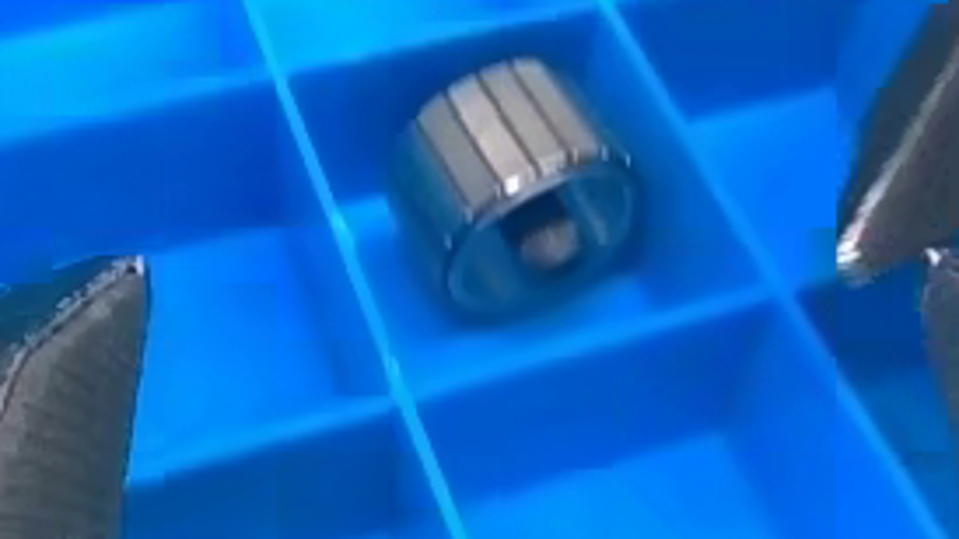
> Guess how far the metal roller at x=509, y=187 is from the lens.
0.190 m
> Check whether the metal roller at x=509, y=187 measures more than 0.018 m from side to side.
yes
